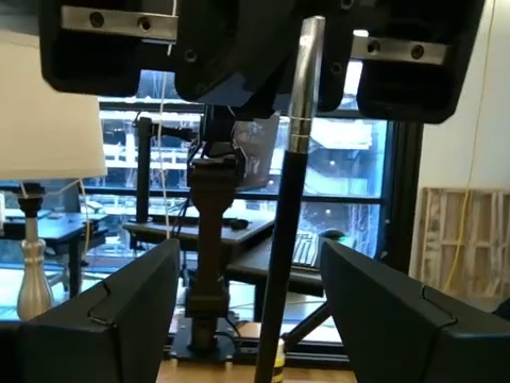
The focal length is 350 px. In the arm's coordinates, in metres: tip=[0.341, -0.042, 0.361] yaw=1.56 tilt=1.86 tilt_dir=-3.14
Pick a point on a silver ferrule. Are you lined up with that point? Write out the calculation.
Silver ferrule: pixel (310, 52)
Going straight down, the gripper lands at: (249, 254)
Gap right in the picture: about 0.009 m
Gap up in the picture: about -0.021 m, ignoring height (the point only appears above the landing spot because of the viewpoint)
Picture right, in the arm's axes = (cos(yaw), sin(yaw)) = (cos(1.56), sin(1.56)) = (0.011, 1.000)
Picture up, in the arm's axes = (-sin(yaw), cos(yaw)) = (-1.000, 0.011)
Move = gap right * picture right + gap up * picture up = 0.009 * (0.011, 1.000) + (-0.021) * (-1.000, 0.011) = (0.021, 0.009) m
Target = tip + move = (0.341, -0.042) + (0.021, 0.009) = (0.362, -0.033) m
Length of the move = sqrt(0.021^2 + 0.009^2) = 0.023 m
Lined up (within 0.02 m)? 0.023 >= 0.02, so no
